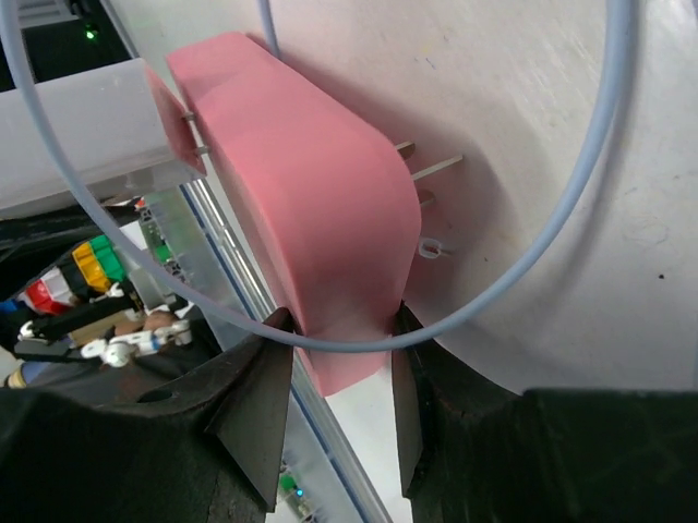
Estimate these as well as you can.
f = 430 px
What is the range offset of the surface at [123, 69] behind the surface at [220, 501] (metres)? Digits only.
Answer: 0.043
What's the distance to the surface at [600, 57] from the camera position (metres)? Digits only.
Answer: 0.068
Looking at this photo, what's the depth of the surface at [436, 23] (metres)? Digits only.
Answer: 0.091
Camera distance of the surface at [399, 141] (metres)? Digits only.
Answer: 0.119
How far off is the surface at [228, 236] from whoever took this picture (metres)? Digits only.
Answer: 0.356
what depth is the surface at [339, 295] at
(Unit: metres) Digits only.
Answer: 0.106
